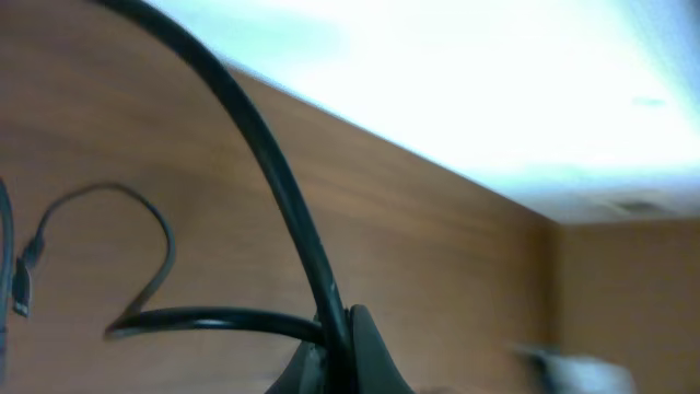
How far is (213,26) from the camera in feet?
1.310

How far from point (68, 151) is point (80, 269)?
116 millimetres

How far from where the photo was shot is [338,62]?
432mm

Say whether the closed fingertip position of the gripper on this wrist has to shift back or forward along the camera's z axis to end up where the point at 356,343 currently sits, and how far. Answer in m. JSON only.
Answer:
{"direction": "back", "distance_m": 0.023}

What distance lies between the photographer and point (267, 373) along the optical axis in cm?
43.7

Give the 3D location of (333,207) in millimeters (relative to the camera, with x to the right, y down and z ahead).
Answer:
(-27, 15, 529)

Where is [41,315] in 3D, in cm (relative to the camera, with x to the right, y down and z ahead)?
(-27.9, 10.6, 31.7)

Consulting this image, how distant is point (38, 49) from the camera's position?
0.340 m

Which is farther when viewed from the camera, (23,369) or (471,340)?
(471,340)

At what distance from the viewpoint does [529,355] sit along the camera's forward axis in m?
0.818

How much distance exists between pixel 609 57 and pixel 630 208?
0.572 m

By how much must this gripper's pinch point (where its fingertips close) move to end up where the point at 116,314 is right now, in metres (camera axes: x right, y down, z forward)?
(-0.233, 0.083, 0.256)

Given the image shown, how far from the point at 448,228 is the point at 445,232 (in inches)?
0.57

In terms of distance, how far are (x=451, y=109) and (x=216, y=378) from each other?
1.477 feet

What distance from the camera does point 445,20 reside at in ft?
1.131

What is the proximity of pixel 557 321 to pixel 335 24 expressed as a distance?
93.3cm

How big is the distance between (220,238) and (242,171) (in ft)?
0.289

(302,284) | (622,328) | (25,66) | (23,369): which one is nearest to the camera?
(23,369)

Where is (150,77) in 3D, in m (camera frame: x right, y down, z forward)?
(-0.226, -0.136, 0.398)

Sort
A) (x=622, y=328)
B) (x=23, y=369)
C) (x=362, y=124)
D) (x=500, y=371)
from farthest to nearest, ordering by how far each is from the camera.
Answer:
(x=622, y=328) → (x=500, y=371) → (x=362, y=124) → (x=23, y=369)

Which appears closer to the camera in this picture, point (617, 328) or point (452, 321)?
point (452, 321)

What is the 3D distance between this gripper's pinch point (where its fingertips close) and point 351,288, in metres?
0.447

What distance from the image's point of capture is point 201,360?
1.290 feet

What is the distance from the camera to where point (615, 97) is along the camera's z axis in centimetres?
42.1

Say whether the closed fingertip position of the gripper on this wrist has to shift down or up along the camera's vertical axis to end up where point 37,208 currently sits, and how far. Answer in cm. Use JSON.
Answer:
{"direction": "up", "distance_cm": 2.4}

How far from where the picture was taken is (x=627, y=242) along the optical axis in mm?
881

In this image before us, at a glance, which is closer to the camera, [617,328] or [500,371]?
[500,371]
